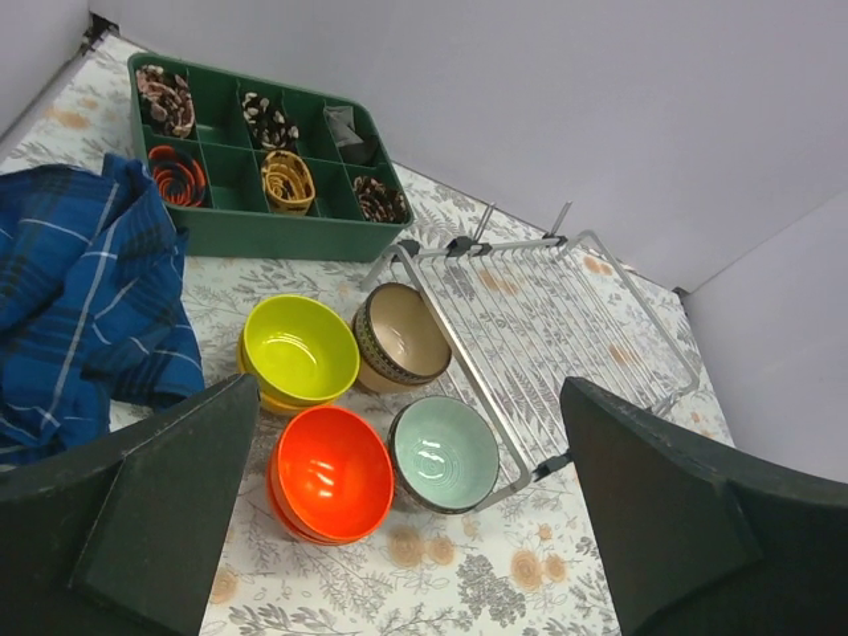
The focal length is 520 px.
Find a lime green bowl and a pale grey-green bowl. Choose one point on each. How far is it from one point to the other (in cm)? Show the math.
Lime green bowl: pixel (301, 351), depth ≈ 52.4 cm
Pale grey-green bowl: pixel (443, 447), depth ≈ 52.6 cm
Difference in the image plane ≈ 17.2 cm
Depth difference = 52.6 - 52.4 = 0.2 cm
Distance = sqrt(difference in the image plane^2 + depth difference^2) = sqrt(17.2^2 + 0.2^2) = 17.2 cm
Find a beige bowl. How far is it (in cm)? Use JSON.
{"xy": [402, 343], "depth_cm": 58.3}
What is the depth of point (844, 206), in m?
0.900
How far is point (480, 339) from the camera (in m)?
0.716
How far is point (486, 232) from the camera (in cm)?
86.9
